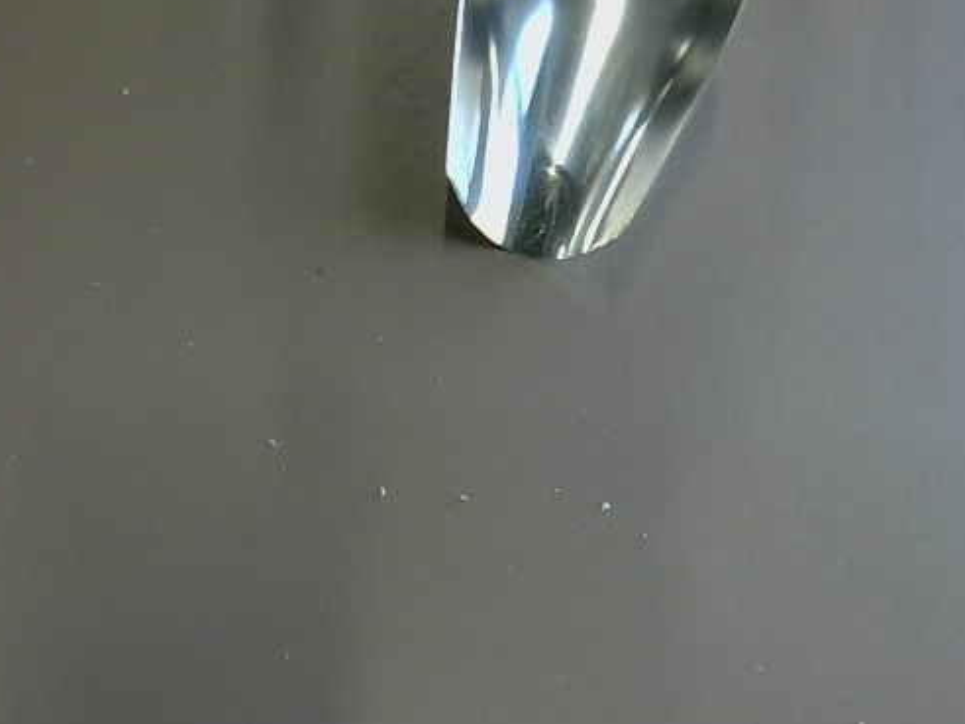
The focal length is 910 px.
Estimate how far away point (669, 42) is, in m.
0.33
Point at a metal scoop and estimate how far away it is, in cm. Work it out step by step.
Location: (589, 36)
Edge pixels: (453, 82), (694, 101)
Size in pixels = √((694 − 453)² + (101 − 82)²) = 242 px
Real size ≈ 8.6 cm
Depth = focal length × real size / size in pixels = 910 × 8.6 / 242 = 32.3 cm
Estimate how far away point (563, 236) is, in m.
0.33
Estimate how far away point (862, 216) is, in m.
0.35
